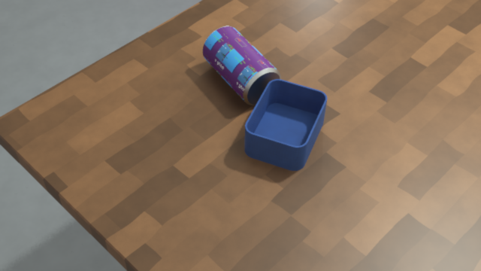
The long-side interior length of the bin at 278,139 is 11.0 centimetres.
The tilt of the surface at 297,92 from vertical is 0°.
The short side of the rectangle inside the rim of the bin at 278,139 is 8.3 centimetres.
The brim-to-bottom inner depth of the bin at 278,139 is 4.6 centimetres.
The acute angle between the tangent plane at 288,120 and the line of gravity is 90°.
